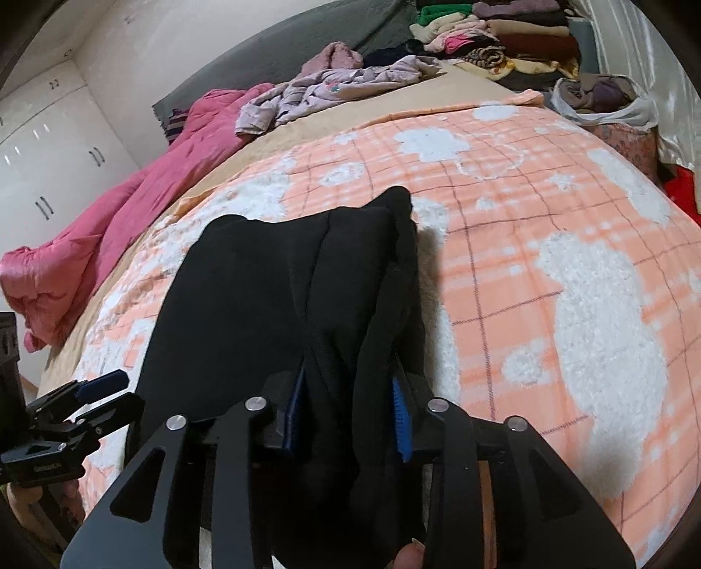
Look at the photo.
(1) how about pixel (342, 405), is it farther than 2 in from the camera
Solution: Yes
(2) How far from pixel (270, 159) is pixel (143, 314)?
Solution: 38.3 cm
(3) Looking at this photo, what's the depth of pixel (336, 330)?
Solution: 11.2 cm
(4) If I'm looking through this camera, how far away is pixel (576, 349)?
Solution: 10.4 cm
